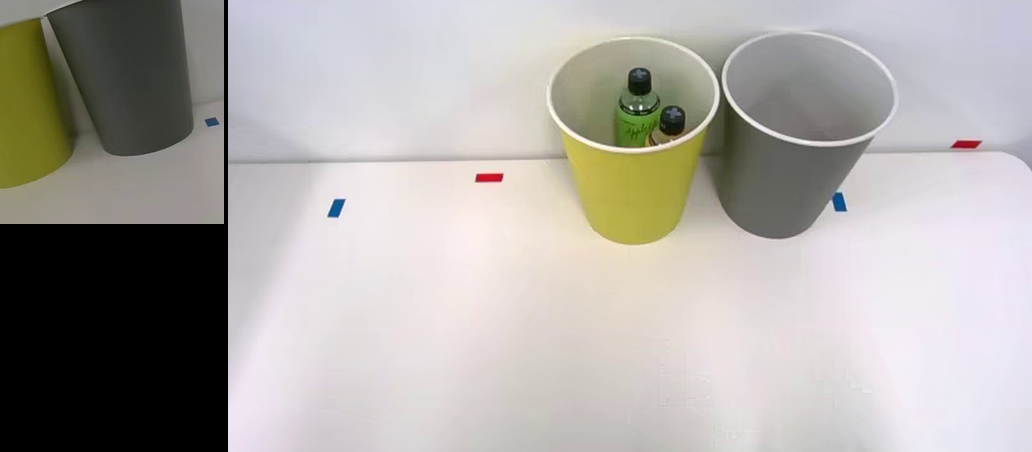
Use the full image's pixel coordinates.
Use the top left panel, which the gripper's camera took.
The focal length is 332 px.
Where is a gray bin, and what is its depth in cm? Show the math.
Location: (130, 73)
Edges: (78, 88), (186, 54)
Apparent size = √((186 - 78)² + (88 - 54)²) = 113 px
Physical size ≈ 16.7 cm
Depth = focal length · physical size / apparent size = 332 · 16.7 / 113 = 49.1 cm
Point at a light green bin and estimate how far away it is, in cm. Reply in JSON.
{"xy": [3, 107], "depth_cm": 47.0}
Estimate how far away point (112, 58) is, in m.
0.440
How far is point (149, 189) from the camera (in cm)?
39.7
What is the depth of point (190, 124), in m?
0.530
